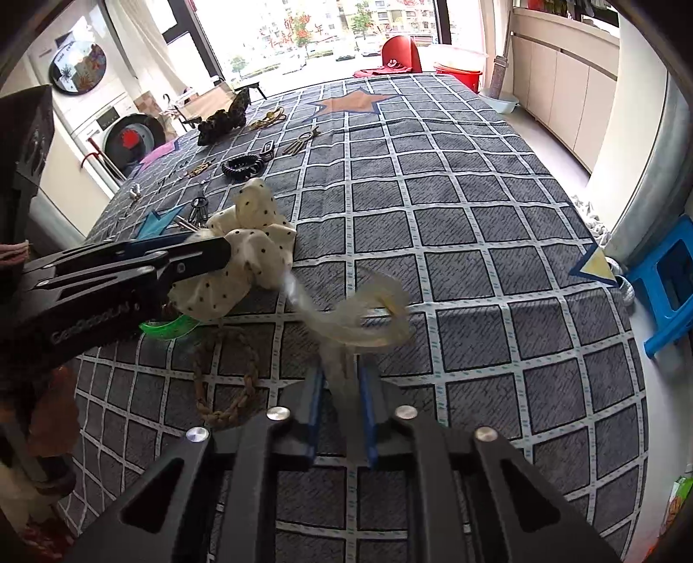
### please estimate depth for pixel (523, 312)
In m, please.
0.124 m.

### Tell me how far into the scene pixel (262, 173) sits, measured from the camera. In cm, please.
25.4 cm.

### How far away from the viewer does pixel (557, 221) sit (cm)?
14.8 cm.

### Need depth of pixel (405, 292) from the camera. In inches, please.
5.8 in.

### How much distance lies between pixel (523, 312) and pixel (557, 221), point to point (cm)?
9.5 cm.

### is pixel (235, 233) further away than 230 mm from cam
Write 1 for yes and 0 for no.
0

